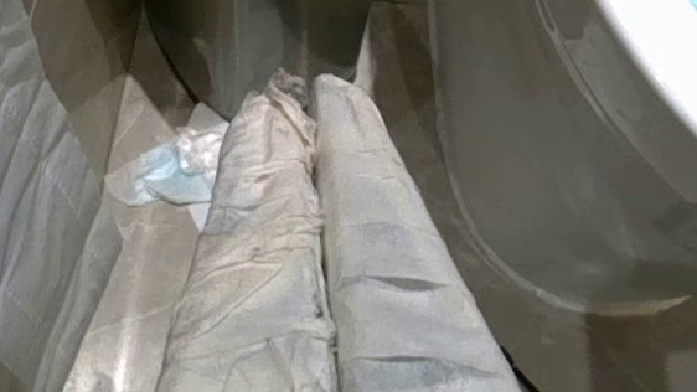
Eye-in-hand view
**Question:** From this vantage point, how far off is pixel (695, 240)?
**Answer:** 447 mm

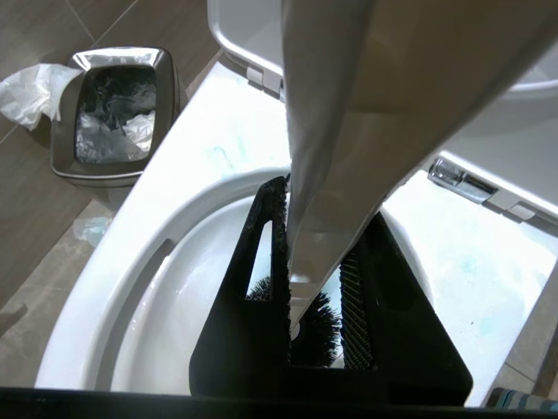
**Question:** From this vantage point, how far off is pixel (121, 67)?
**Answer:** 577 mm

